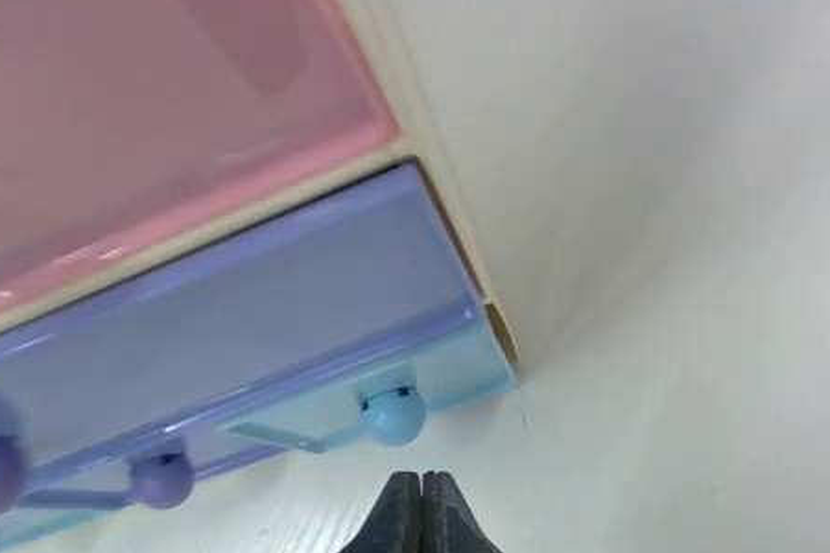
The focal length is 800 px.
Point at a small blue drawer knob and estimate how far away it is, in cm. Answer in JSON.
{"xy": [393, 415], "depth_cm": 21.6}
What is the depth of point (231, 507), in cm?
27.7
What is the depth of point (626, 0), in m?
0.28
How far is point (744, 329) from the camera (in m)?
0.25
